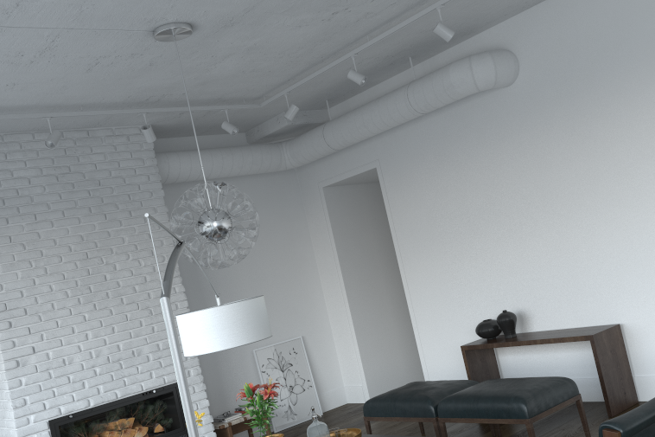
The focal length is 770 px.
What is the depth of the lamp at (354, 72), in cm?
611.7
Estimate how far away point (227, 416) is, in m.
7.377
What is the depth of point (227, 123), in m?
6.867
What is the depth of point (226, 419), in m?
7.383
